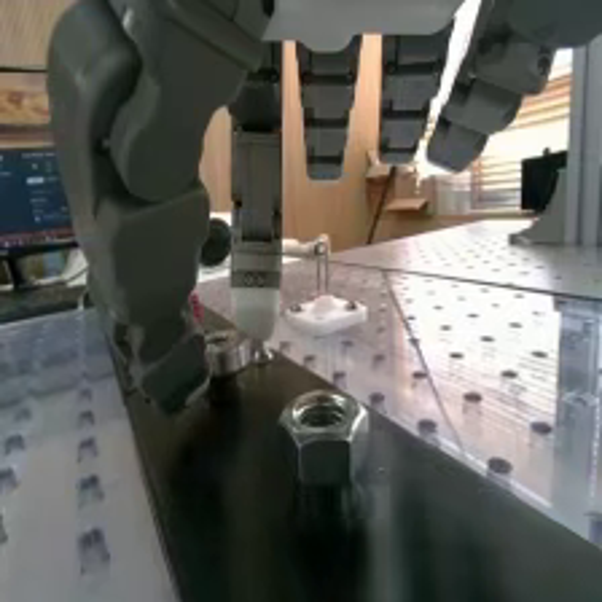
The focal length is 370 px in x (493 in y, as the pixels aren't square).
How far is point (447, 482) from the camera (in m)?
0.090
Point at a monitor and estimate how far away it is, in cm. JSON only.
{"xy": [33, 208], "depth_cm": 85.0}
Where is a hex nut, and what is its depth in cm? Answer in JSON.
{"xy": [329, 431], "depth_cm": 7.8}
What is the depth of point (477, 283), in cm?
28.6
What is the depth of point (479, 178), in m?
2.766
